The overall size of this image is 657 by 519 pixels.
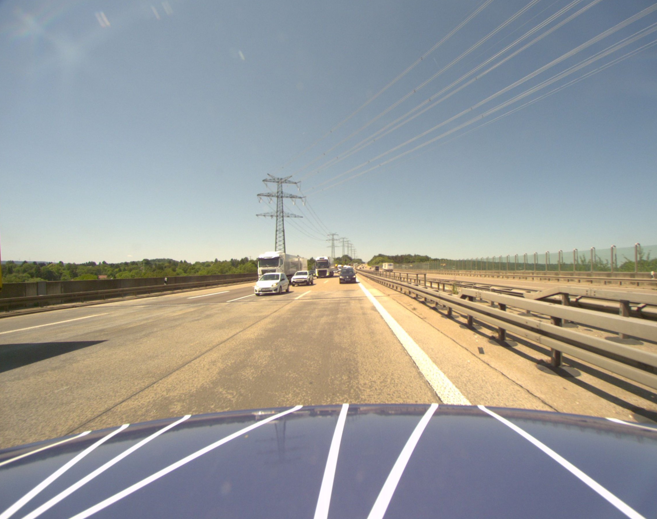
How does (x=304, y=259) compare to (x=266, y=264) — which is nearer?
(x=266, y=264)

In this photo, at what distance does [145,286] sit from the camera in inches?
865

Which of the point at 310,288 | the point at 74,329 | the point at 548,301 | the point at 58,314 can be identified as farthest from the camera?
the point at 310,288

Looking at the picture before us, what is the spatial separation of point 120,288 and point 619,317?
83.2 ft

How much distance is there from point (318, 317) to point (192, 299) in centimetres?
1270

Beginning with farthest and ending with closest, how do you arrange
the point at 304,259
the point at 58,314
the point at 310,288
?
the point at 304,259
the point at 310,288
the point at 58,314

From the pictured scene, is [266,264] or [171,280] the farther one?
[266,264]

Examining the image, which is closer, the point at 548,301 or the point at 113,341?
the point at 548,301

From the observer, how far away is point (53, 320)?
11.3 m

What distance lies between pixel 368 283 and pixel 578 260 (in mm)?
22887

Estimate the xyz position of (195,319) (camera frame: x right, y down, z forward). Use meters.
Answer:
(-4.73, 2.18, 9.72)

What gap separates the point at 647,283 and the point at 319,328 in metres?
28.9

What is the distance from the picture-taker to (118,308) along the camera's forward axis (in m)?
14.4

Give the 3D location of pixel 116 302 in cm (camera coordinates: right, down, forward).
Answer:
(-1309, 269, 1721)

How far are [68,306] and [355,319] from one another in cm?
1675

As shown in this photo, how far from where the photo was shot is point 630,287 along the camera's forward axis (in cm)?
1943

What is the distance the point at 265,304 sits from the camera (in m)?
13.4

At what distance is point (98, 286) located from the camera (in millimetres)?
18069

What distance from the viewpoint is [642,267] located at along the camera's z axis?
80.4 feet

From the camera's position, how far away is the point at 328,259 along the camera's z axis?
4775 centimetres

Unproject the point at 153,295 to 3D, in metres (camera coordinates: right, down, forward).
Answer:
(-13.30, 2.80, 21.04)

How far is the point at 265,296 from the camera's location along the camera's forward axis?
1787 centimetres

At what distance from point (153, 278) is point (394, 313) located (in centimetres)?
2170
